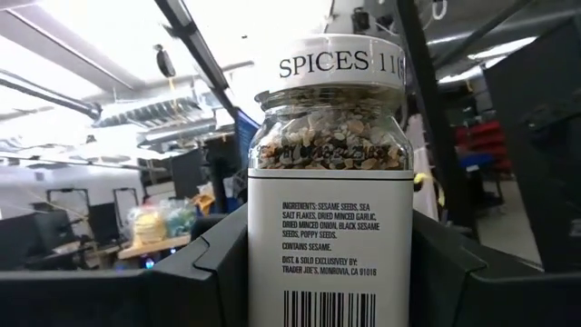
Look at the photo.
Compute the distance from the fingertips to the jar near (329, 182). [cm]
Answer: 3.8
